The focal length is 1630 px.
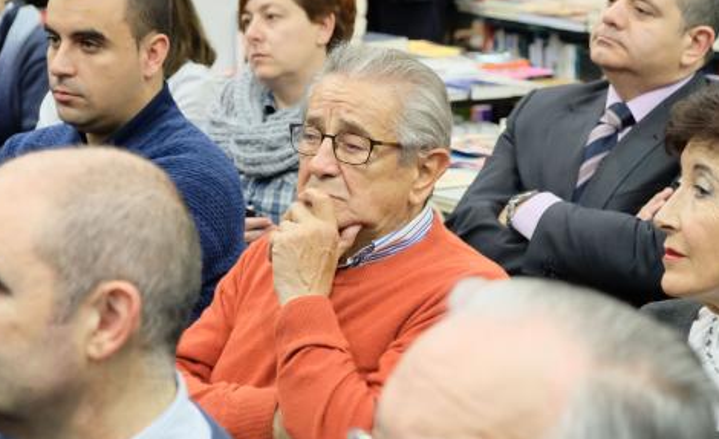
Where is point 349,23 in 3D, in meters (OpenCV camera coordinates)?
(-0.03, -0.52, 4.36)

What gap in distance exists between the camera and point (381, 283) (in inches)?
98.5

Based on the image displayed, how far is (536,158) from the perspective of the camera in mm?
3542

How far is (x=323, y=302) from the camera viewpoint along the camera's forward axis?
93.1 inches

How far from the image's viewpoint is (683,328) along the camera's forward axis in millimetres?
2532

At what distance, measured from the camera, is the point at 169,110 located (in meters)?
3.29

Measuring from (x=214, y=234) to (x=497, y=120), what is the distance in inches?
100

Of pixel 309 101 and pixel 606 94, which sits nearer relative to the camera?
pixel 309 101

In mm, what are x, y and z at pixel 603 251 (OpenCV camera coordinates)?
(468, 62, 3124)

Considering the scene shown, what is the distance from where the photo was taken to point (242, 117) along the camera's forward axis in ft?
13.4

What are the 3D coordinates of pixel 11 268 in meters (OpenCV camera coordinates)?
(-0.38, 0.05, 1.79)

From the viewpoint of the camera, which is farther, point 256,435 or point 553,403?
point 256,435

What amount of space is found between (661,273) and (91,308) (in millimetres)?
1526

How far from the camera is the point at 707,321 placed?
250 centimetres

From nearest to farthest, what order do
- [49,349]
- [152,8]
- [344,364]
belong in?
[49,349] → [344,364] → [152,8]

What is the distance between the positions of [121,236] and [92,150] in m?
0.14

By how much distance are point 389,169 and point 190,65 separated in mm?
1657

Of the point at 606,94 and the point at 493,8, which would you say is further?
the point at 493,8

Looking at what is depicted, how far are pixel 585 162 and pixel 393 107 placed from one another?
0.98 metres

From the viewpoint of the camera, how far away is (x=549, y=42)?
6.91 meters

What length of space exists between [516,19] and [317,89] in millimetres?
4454

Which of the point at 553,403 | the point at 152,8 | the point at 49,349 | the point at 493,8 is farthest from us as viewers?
the point at 493,8

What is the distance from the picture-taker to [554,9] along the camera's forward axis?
690 cm
